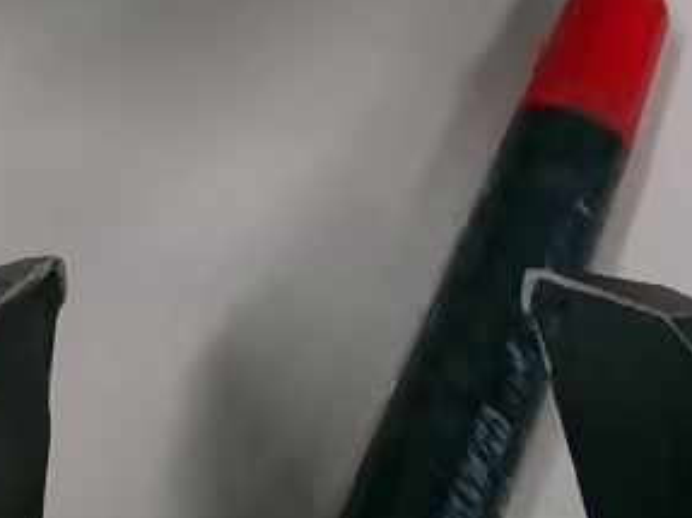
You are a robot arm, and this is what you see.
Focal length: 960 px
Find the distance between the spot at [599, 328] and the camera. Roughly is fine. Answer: 0.09m
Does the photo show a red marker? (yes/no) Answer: Yes
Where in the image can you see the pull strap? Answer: I'd need a view that shows the pull strap, and this one doesn't.
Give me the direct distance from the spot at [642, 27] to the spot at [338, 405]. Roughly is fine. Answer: 0.08m
